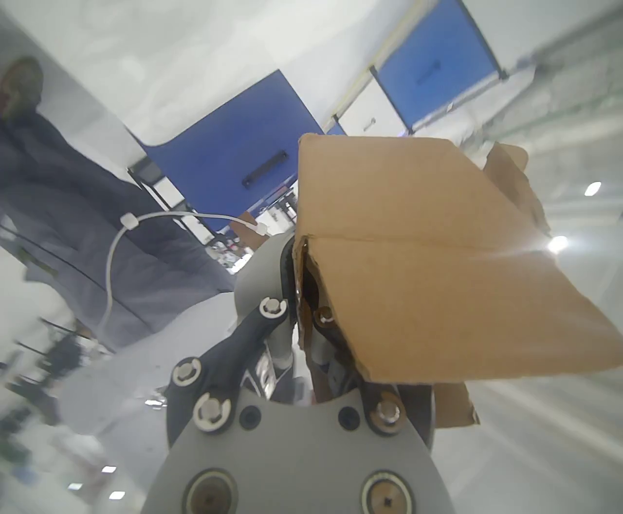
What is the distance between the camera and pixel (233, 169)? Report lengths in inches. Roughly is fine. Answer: Maybe 22 inches.
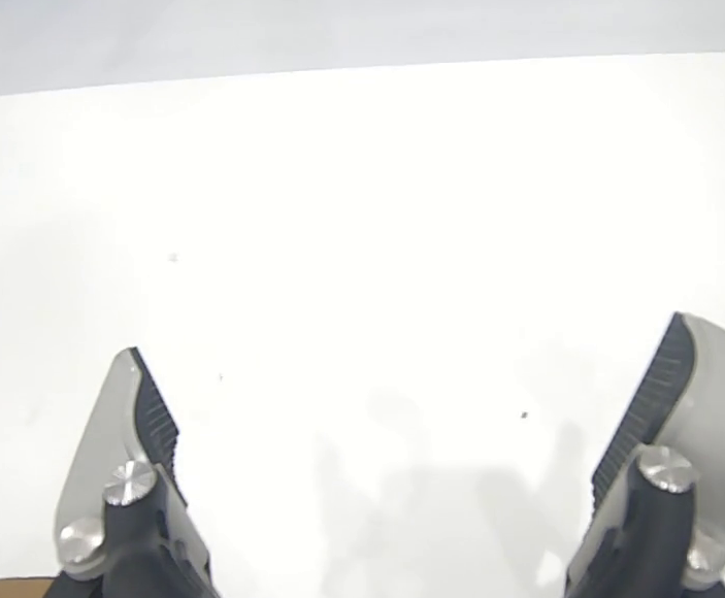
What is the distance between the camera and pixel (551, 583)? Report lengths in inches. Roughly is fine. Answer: Maybe 8 inches.
